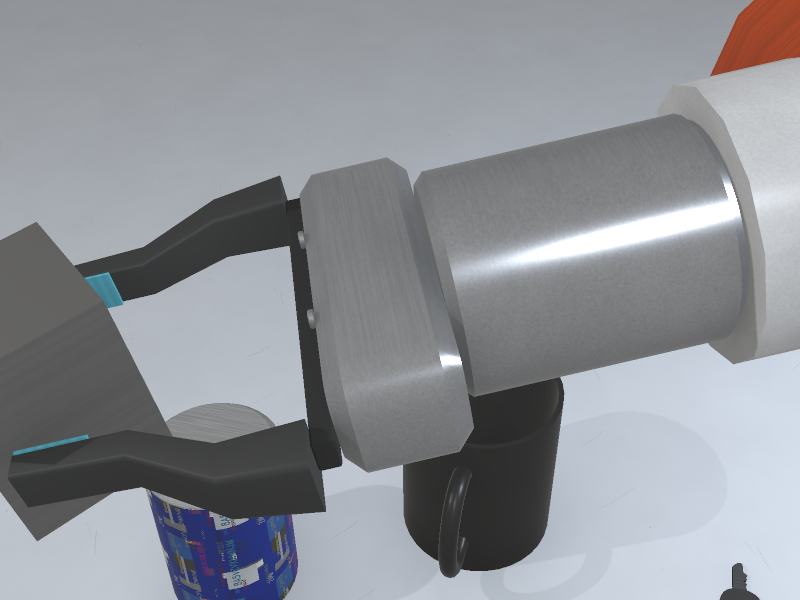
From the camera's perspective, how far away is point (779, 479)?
24.21 inches

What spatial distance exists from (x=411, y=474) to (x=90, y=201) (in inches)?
19.36

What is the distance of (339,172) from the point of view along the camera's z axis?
0.281 m

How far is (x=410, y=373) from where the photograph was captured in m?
0.218

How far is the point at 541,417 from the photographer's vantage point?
57.2 cm

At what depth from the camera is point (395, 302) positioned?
0.765 feet

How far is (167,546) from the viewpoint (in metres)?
0.505

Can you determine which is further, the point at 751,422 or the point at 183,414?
the point at 751,422

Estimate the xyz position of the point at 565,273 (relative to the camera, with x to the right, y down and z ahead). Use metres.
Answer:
(0.040, -0.006, 0.231)

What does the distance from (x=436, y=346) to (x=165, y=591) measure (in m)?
0.400

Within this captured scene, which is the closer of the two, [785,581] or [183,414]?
[183,414]

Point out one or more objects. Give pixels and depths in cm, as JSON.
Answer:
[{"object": "mug", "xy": [489, 483], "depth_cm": 51.4}]

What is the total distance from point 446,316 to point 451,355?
0.014 meters

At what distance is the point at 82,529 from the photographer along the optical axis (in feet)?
1.940

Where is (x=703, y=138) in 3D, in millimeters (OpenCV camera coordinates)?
(77, -41, 239)

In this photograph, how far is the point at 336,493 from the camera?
611 mm

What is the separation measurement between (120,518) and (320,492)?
0.419 meters

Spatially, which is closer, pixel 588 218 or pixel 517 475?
pixel 588 218
